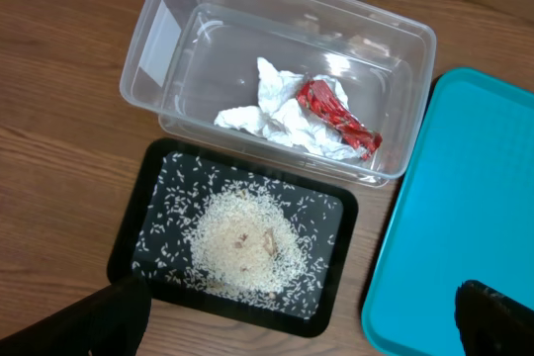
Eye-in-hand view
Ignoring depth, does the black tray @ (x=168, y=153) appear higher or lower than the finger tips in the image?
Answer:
higher
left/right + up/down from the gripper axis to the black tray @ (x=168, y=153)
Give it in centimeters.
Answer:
left: 17.9, down: 8.4
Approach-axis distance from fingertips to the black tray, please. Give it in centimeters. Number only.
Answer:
32.3
